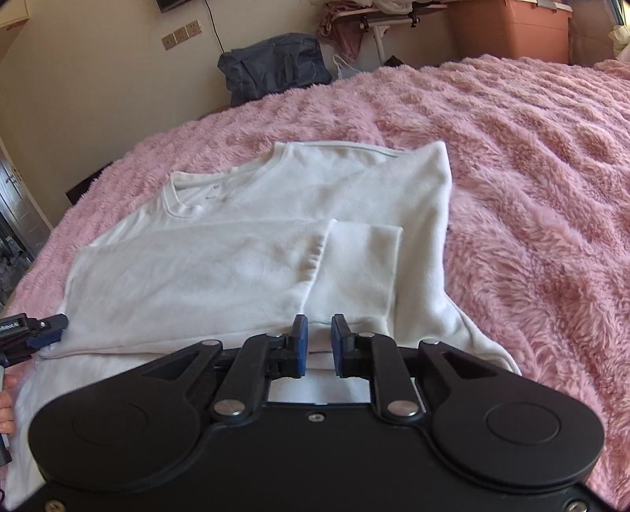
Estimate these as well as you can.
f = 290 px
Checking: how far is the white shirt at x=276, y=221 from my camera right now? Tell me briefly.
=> 260 mm or so.
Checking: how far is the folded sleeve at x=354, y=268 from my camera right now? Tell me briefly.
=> 200 mm or so.
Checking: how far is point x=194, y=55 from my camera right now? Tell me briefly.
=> 1308 mm or so.
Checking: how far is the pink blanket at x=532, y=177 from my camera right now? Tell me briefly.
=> 218 mm or so.
